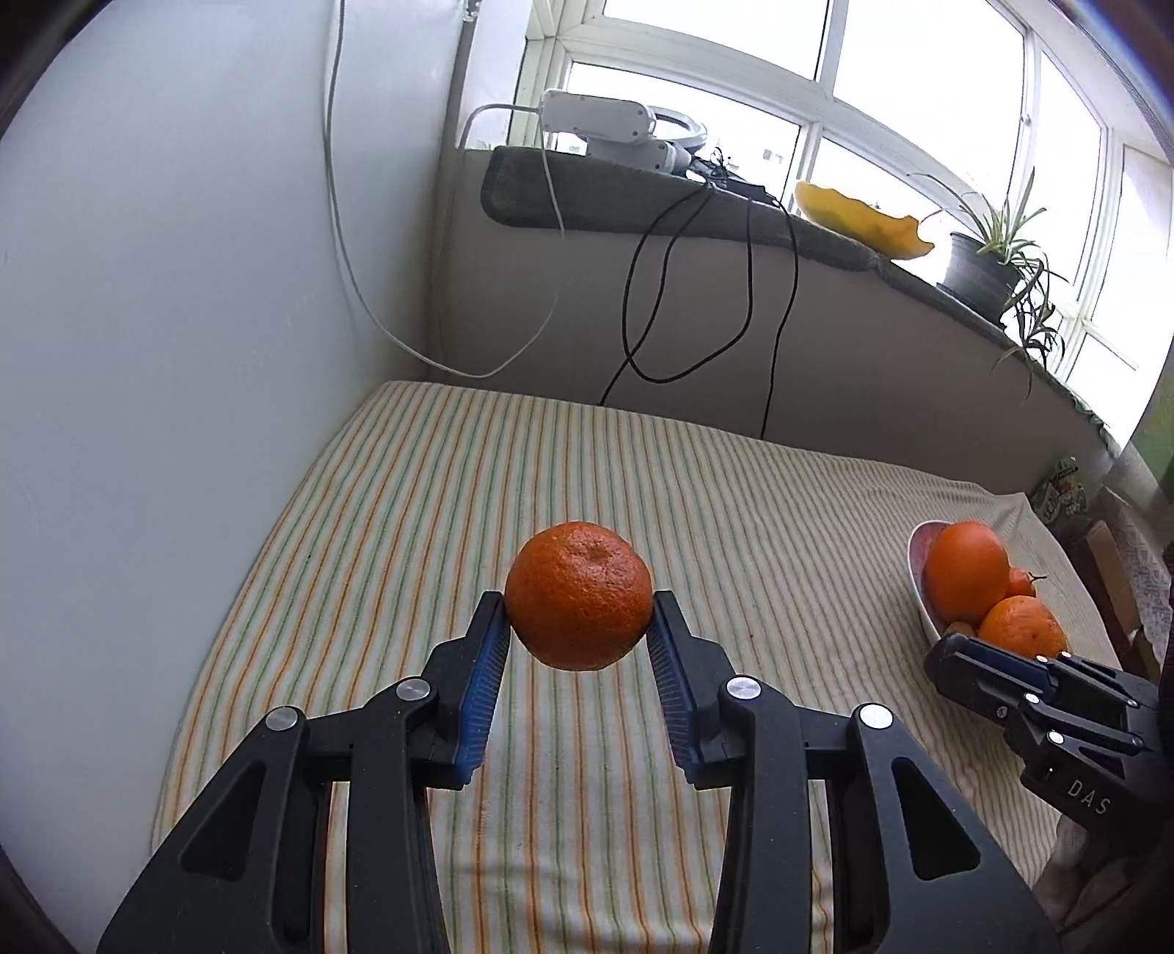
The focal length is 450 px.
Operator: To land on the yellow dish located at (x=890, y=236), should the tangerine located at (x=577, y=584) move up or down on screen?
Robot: Up.
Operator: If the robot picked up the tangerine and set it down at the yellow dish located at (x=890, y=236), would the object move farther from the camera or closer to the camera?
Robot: Farther.
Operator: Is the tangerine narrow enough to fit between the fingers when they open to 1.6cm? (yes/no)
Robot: No.
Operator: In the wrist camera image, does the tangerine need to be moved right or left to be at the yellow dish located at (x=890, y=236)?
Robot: Right.
